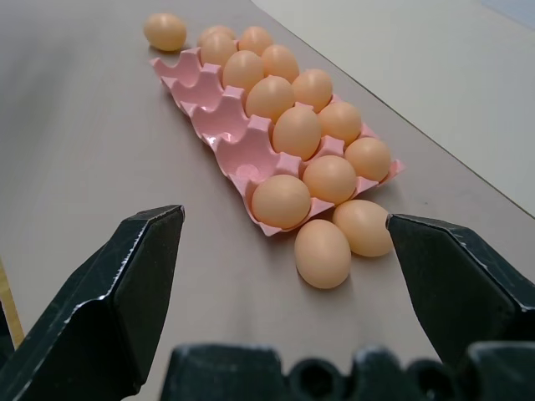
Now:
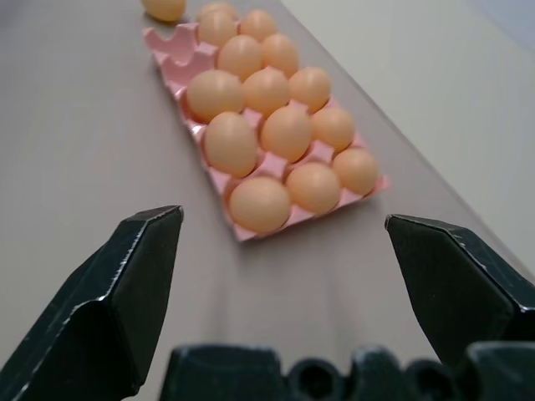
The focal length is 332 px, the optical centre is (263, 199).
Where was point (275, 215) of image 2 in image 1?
[297, 209]
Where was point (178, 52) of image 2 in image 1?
[185, 75]
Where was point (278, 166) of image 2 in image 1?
[293, 164]
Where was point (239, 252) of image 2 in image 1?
[266, 250]
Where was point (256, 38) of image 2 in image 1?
[255, 51]
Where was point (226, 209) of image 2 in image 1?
[249, 209]
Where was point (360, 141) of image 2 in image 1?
[369, 131]
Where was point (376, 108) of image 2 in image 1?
[379, 100]
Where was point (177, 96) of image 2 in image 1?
[190, 113]
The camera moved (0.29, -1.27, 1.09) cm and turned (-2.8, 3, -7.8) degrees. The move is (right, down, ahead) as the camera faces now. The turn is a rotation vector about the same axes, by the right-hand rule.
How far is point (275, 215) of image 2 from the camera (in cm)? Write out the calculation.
In image 1: (297, 209)
Lens distortion: small
With the camera's turn undone = (297, 209) rotated by (2.8, -3, 7.8) degrees = (279, 196)
Shift in y = 196 - 215 = -19 px
Pixels from centre = 196 - 199 = -3 px
Depth = (focal length × move down - pixels from centre × move ahead) / shift = (332 × (-1.27) - (-3) × 1.09) / (-19) = (-421.64 - (-3.27)) / (-19) = -418.37 / (-19) = 22.0 cm
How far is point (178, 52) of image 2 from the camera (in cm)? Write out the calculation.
In image 1: (185, 75)
Lens distortion: small
With the camera's turn undone = (185, 75) rotated by (2.8, -3, 7.8) degrees = (184, 43)
Shift in y = 43 - 52 = -9 px, too small to triangulate
Estimated depth ≈ 32.4 cm
